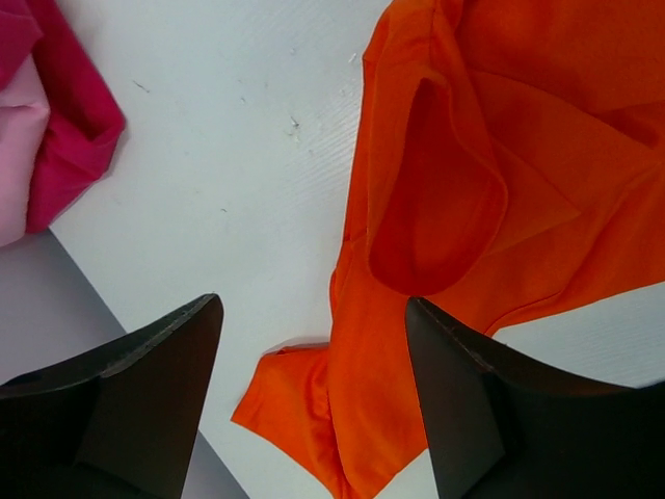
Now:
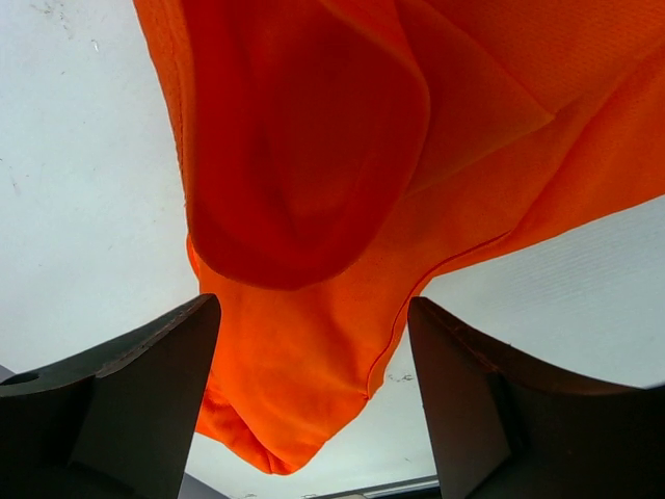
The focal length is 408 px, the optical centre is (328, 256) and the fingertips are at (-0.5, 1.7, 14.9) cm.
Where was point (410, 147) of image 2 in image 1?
[493, 223]
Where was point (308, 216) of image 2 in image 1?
[426, 261]
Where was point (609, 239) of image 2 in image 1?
[638, 314]
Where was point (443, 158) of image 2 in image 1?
[513, 232]
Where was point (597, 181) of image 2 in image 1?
[617, 263]
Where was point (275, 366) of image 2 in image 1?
[375, 378]
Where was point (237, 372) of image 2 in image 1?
[346, 378]
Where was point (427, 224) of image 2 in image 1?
[501, 279]
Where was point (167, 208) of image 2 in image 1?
[321, 255]
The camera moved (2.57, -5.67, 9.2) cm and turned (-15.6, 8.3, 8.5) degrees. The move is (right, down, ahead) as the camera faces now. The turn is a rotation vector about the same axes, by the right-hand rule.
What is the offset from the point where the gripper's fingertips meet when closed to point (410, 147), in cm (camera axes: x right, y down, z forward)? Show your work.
Match in image 1: (493, 223)
Lens distortion: small
With the camera's turn undone = (493, 223) rotated by (15.6, -8.3, -8.5) degrees = (421, 89)
Shift in y = 89 − 147 = -58 px
Pixels from centre = 89 − 256 = -167 px
Depth = (focal length × move down − pixels from centre × move ahead) / shift = (408 × (-5.67) − (-167) × 9.2) / (-58) = (-2313.36 − (-1536.4)) / (-58) = -776.96 / (-58) = 13.4 cm
Right of the camera = (x − centre x) × depth / focal length = (410 − 328) × 13.4 / 408 = 2.7 cm
Down from the camera = (y − centre y) × depth / focal length = (147 − 256) × 13.4 / 408 = -3.6 cm
From the fingertips = (right, down, depth) − fingertips = (2.7, -3.6, 13.4) − (-0.5, 1.7, 14.9) = (3.2, -5.3, -1.5) cm
Is that point where the fingertips would close? no
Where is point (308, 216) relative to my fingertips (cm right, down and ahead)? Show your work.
Match in image 1: (426, 261)
Lens distortion: small
With the camera's turn undone = (426, 261) rotated by (15.6, -8.3, -8.5) degrees = (359, 138)
Shift in y = 138 − 216 = -78 px
Pixels from centre = 138 − 256 = -118 px
Depth = (focal length × move down − pixels from centre × move ahead) / shift = (408 × (-5.67) − (-118) × 9.2) / (-78) = (-2313.36 − (-1085.6)) / (-78) = -1227.76 / (-78) = 15.7 cm
Right of the camera = (x − centre x) × depth / focal length = (308 − 328) × 15.7 / 408 = -0.8 cm
Down from the camera = (y − centre y) × depth / focal length = (216 − 256) × 15.7 / 408 = -1.5 cm
From the fingertips = (right, down, depth) − fingertips = (-0.8, -1.5, 15.7) − (-0.5, 1.7, 14.9) = (-0.3, -3.2, 0.8) cm
Is that point where the fingertips would close? no
